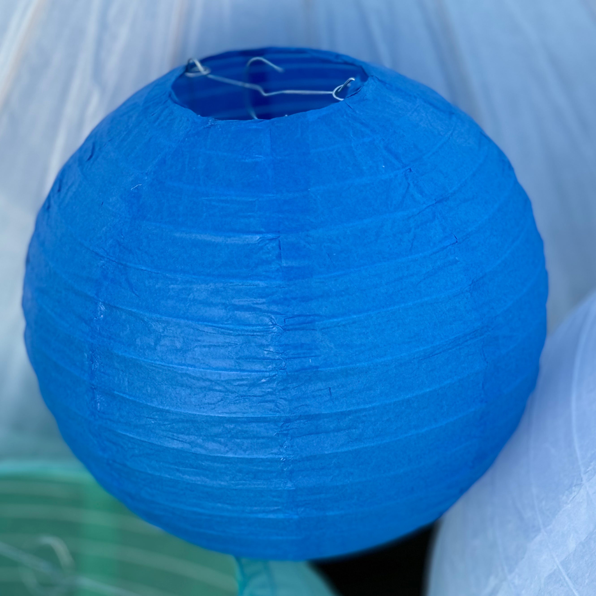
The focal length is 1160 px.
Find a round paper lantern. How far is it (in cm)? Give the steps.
Pixel: (284, 302)
Edge pixels: (27, 295), (542, 313)
Size in the image = √((542 - 27)² + (313 - 295)²) = 515 px
True size ≈ 28.3 cm
Distance = focal length · true size / size in the image = 1160 · 28.3 / 515 = 63.7 cm
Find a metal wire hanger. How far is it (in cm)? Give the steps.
Pixel: (207, 72)
Edge pixels: (185, 71), (344, 97)
Size in the image = √((344 - 185)² + (97 - 71)²) = 161 px
True size ≈ 10.2 cm
Distance = focal length · true size / size in the image = 1160 · 10.2 / 161 = 73.5 cm
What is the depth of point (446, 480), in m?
0.680
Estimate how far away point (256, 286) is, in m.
0.608
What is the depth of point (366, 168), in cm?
63.1
